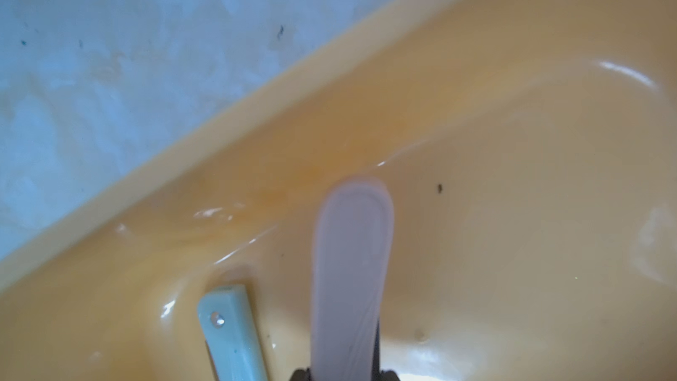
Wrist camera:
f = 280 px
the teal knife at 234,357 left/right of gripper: left
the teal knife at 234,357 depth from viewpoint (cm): 11.4
